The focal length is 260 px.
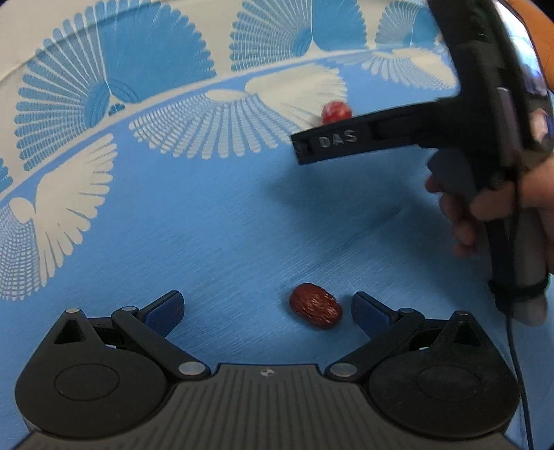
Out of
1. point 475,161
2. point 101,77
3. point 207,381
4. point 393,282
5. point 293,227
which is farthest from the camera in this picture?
point 101,77

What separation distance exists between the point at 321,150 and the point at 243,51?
0.249 metres

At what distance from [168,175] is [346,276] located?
6.82 inches

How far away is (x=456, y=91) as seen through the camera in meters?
0.282

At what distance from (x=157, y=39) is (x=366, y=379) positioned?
1.157ft

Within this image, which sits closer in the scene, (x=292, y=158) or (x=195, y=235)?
(x=195, y=235)

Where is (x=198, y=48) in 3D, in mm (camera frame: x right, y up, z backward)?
(-90, 228, -255)

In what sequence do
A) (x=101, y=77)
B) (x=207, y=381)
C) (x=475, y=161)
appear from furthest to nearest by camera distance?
(x=101, y=77) → (x=475, y=161) → (x=207, y=381)

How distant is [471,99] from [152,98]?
0.318 metres

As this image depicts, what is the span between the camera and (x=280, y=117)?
0.813 feet

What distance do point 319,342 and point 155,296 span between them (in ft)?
0.366

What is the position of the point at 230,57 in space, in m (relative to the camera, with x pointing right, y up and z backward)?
(-0.052, 0.230, -0.281)

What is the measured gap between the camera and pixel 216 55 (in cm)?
27.1

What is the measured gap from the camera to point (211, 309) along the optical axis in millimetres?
154

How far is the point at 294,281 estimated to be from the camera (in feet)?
0.520

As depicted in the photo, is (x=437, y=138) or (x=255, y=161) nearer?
(x=437, y=138)

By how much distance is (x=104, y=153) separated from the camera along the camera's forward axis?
239mm

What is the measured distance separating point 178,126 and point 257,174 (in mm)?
122

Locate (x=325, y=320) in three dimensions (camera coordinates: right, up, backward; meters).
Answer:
(0.031, -0.050, -0.136)

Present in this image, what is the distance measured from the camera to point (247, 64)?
299 mm

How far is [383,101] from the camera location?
25.7 centimetres

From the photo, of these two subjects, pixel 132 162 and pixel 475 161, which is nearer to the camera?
pixel 475 161

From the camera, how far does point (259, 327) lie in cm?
14.6
